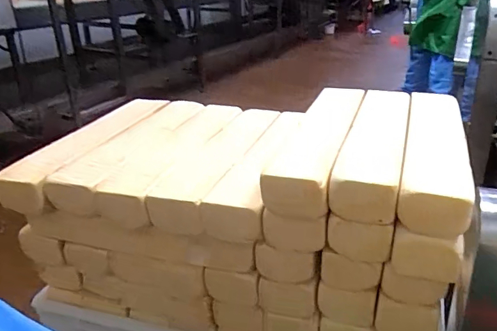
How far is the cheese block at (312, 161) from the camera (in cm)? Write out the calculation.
Opposite edges: (328, 87), (287, 217)
True size ≈ 19.7 cm
Size in the image = √((328 − 287)² + (217 − 87)²) = 136 px
Focal length ≈ 440 px
Depth = focal length × true size ÷ size in the image = 440 × 19.7 ÷ 136 = 63.7 cm
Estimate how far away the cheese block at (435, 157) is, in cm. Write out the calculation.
Opposite edges: (448, 95), (431, 236)
True size ≈ 19.9 cm
Size in the image = √((448 − 431)² + (236 − 95)²) = 142 px
Depth = focal length × true size ÷ size in the image = 440 × 19.9 ÷ 142 = 61.7 cm
